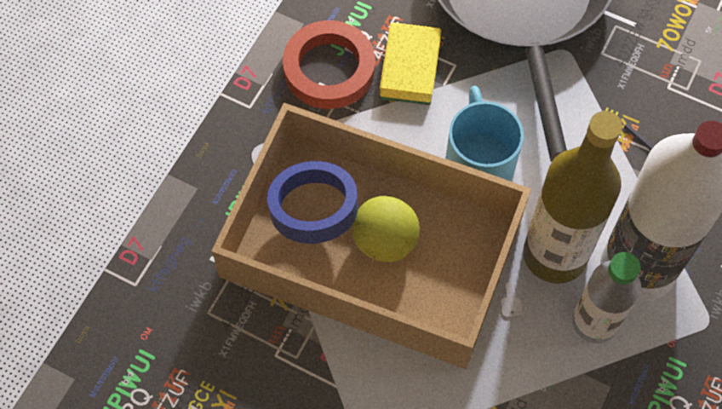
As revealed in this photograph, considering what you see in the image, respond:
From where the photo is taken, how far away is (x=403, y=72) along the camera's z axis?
142.3cm

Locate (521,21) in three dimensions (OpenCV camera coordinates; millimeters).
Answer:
(204, -232, 1481)

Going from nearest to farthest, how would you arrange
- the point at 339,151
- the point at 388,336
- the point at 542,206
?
the point at 542,206, the point at 388,336, the point at 339,151

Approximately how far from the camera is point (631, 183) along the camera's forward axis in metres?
1.387

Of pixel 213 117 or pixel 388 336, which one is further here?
pixel 213 117

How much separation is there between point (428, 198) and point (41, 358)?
2.911 ft

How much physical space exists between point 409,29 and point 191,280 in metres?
0.414

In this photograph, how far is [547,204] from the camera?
3.912ft

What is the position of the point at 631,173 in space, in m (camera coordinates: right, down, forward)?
(0.323, -0.037, 1.393)

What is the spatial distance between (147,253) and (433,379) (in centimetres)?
36.0

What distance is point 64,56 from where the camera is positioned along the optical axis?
2.211 meters

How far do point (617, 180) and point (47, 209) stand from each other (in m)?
1.223

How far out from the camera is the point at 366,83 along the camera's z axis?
4.660ft

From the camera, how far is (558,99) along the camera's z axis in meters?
1.436

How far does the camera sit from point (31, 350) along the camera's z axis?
1.960 metres

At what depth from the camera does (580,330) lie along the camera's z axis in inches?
50.85

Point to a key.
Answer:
(511,303)
